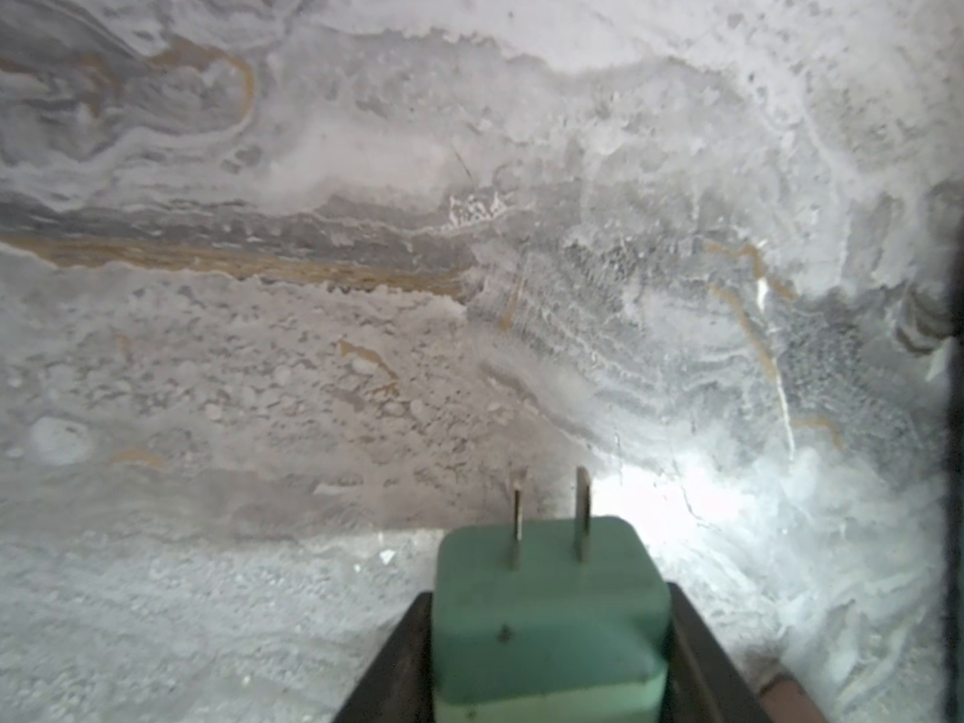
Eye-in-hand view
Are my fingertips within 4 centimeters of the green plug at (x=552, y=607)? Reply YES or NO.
YES
